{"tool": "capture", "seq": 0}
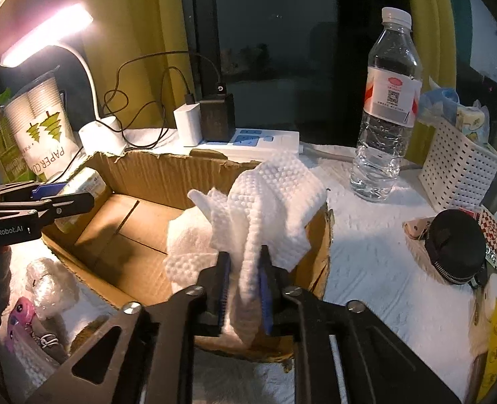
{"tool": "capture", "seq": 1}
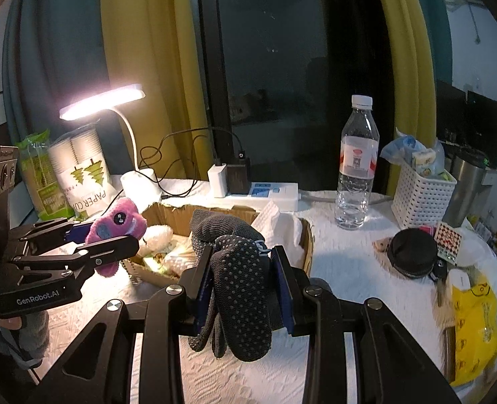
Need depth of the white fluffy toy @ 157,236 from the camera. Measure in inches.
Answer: 10.7 inches.
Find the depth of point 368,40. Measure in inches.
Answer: 22.1 inches.
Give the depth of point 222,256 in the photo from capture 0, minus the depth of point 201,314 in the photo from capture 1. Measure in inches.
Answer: 1.2 inches.
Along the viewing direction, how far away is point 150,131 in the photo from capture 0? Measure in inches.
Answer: 15.3 inches.
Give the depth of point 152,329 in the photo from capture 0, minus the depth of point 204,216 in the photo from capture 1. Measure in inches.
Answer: -3.3 inches.
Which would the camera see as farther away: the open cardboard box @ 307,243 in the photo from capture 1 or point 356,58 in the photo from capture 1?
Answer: Point 356,58 in the photo from capture 1.
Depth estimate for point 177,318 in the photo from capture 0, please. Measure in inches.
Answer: 2.3 inches.
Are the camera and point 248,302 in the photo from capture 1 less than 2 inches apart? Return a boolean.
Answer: False
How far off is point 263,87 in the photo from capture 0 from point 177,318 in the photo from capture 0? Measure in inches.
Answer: 27.8 inches.
